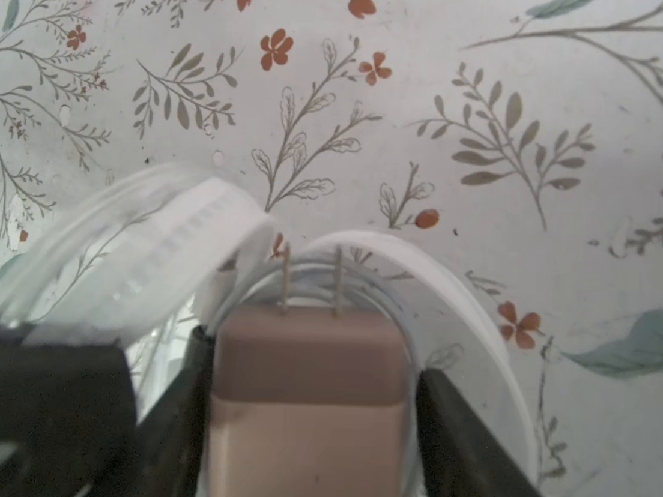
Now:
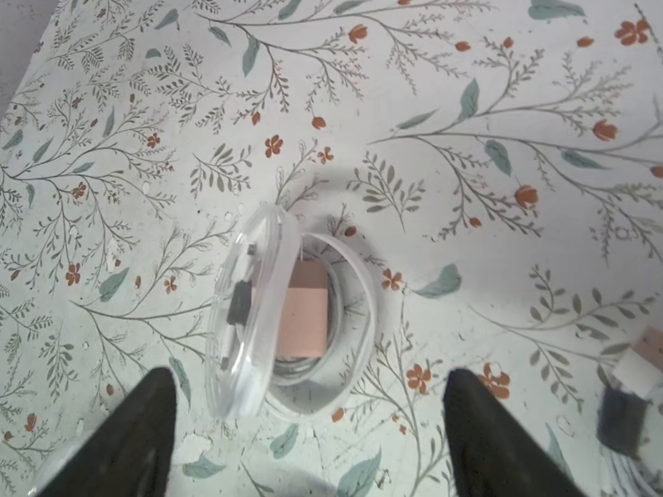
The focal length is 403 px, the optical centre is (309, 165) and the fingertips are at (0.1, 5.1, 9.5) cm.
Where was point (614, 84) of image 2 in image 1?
out of view
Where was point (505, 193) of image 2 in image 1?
out of view
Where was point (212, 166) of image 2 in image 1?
[169, 83]
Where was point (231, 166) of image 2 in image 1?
[201, 84]
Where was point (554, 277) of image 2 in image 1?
out of view
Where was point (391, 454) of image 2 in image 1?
out of view
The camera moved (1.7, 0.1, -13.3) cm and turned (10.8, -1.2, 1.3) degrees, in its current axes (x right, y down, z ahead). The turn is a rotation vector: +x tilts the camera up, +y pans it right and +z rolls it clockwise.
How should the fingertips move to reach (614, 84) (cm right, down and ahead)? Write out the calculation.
Same point in image 1: out of view, so can't triangulate
Depth by eye ≈ 23.0 cm
Right of the camera ≈ 17.4 cm
Down from the camera ≈ -4.3 cm
From the fingertips = (right, down, depth) - fingertips = (17.4, -4.3, 23.0) - (0.1, 5.1, 9.5) = (17.3, -9.4, 13.5) cm
If I closed now, would that point be between the fingertips? no
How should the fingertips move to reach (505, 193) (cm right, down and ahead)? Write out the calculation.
Same point in image 1: out of view, so can't triangulate
Depth by eye ≈ 23.3 cm
Right of the camera = (x - centre x) · depth / focal length = (505 - 309) · 23.3 / 403 = 11.3 cm
Down from the camera = (y - centre y) · depth / focal length = (193 - 165) · 23.3 / 403 = 1.6 cm
From the fingertips = (right, down, depth) - fingertips = (11.3, 1.6, 23.3) - (0.1, 5.1, 9.5) = (11.2, -3.5, 13.8) cm
If I closed now, would that point be between the fingertips? no
